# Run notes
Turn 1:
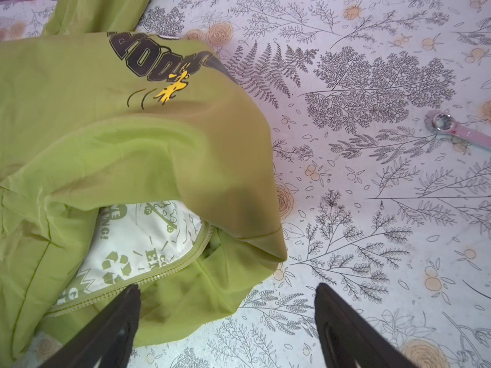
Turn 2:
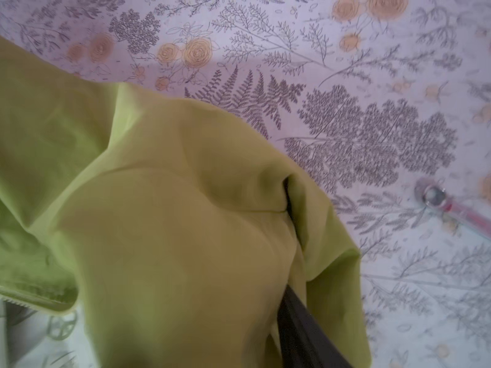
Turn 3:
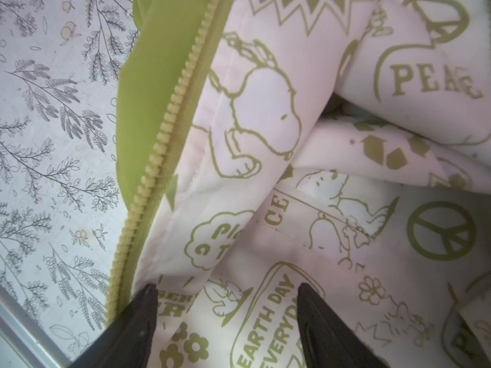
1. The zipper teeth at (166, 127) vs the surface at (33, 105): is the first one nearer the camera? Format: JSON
{"value": true}
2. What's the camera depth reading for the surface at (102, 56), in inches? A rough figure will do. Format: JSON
{"value_in": 6}
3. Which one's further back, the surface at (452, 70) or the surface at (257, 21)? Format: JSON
{"value": "surface at (452, 70)"}
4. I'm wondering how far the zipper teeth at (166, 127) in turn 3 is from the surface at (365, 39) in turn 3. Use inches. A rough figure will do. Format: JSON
{"value_in": 3}
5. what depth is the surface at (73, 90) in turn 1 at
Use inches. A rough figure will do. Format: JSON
{"value_in": 8}
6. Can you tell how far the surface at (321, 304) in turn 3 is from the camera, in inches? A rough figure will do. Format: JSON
{"value_in": 3}
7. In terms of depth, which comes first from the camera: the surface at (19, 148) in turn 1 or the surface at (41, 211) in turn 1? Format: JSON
{"value": "surface at (41, 211) in turn 1"}
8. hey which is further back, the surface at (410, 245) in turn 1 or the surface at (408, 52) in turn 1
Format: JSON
{"value": "surface at (408, 52) in turn 1"}
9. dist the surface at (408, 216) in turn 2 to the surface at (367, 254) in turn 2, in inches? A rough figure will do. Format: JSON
{"value_in": 2}
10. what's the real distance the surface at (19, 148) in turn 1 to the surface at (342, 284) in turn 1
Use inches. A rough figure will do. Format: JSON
{"value_in": 14}
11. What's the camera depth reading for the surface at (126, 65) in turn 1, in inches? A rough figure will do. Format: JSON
{"value_in": 8}
